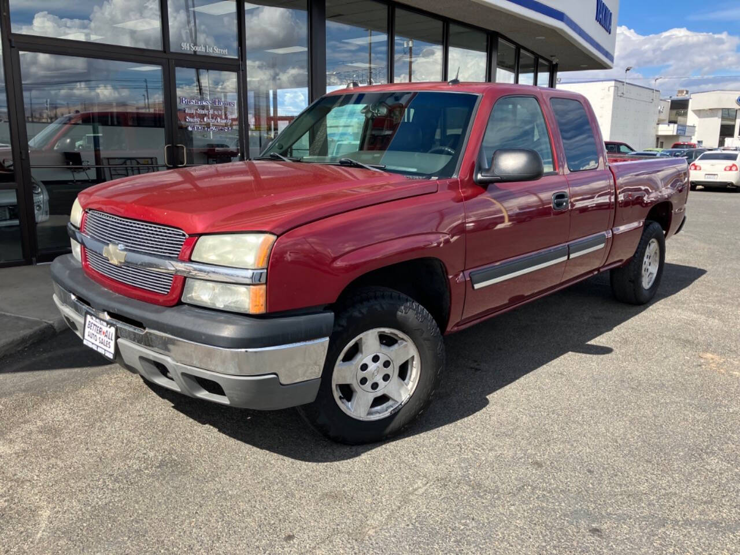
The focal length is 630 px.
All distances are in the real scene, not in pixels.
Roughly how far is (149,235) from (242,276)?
2.02 feet

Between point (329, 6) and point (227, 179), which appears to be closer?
point (227, 179)

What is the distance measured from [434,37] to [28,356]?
10266mm

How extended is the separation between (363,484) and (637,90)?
61.2 m

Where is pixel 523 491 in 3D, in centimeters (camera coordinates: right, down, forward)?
(68, 95, 280)

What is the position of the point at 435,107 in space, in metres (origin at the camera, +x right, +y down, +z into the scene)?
(0.40, -1.05, 3.88)

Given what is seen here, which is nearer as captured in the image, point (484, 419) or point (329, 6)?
point (484, 419)

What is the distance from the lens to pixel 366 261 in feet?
9.53

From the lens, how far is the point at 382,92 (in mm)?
4207

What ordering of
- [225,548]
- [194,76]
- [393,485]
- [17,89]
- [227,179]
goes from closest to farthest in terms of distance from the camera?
[225,548] → [393,485] → [227,179] → [17,89] → [194,76]

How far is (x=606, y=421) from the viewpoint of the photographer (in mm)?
3500

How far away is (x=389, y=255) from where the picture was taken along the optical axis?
9.88 ft

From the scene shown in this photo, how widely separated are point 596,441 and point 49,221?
6487 mm

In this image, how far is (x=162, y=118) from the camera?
26.3 ft

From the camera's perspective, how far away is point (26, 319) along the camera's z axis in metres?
4.83

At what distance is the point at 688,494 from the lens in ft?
9.15

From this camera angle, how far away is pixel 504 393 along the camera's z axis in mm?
3873

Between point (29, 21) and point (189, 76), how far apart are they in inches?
77.2

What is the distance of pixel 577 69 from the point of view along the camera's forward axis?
20.8 m

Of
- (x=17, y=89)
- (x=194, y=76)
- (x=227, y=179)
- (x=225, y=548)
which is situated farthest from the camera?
(x=194, y=76)

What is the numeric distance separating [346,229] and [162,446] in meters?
1.46

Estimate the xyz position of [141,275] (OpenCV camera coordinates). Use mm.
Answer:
(-1048, -9, 2889)

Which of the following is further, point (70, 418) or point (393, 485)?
point (70, 418)
